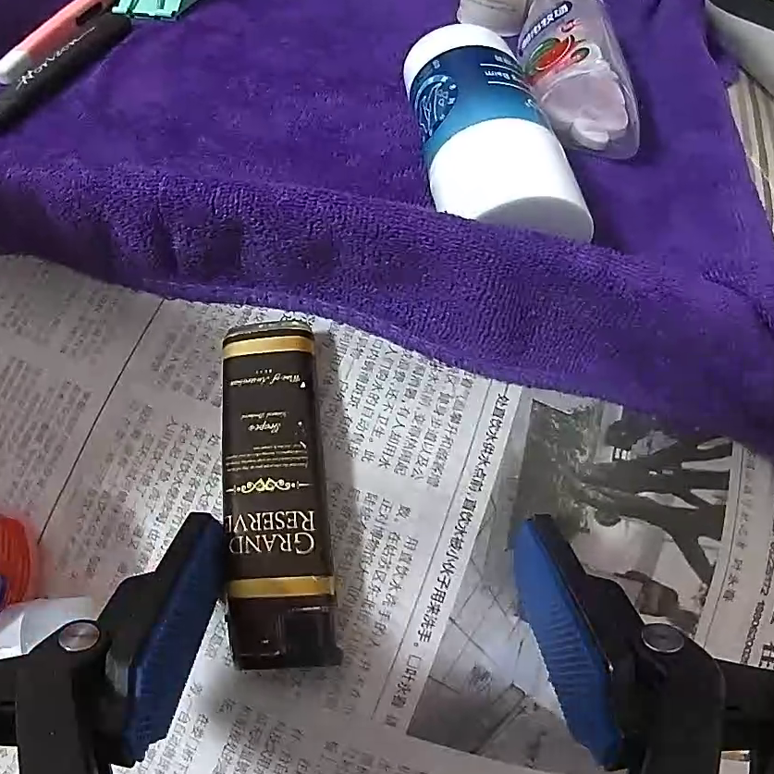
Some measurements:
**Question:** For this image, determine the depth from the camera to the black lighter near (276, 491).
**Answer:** 0.12 meters.

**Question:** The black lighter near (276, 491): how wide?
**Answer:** 0.02 meters.

